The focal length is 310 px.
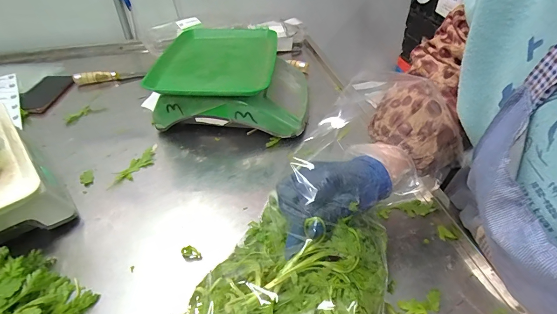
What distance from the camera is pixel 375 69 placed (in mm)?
1192

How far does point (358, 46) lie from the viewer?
3.597 feet

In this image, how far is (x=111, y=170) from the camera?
1.727ft

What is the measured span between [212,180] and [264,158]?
4.00 inches

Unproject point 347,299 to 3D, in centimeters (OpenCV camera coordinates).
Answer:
(6.2, 12.9, 28.5)

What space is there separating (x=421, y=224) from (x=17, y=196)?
50.8 cm

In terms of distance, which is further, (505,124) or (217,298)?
(217,298)

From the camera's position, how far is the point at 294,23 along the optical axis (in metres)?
0.91

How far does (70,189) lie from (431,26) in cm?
107.8

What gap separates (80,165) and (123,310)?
28.6 cm

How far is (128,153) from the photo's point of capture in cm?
56.5

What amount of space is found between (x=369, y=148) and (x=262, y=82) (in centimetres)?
26.0

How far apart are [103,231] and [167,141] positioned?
0.21 metres

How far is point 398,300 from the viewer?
0.36 metres

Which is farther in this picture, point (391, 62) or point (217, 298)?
point (391, 62)

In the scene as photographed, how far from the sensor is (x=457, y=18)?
361 mm

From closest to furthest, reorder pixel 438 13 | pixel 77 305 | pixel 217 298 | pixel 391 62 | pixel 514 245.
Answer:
pixel 514 245, pixel 217 298, pixel 77 305, pixel 438 13, pixel 391 62

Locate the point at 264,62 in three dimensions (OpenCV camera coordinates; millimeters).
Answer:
(-27, -183, 613)

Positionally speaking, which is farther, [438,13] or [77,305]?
[438,13]

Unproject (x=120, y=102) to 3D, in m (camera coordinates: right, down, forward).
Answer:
(-0.359, -0.123, 0.715)

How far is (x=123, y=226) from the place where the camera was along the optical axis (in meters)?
0.44

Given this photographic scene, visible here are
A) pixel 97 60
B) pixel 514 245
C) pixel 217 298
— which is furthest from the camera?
pixel 97 60

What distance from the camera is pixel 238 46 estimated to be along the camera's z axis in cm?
67.6
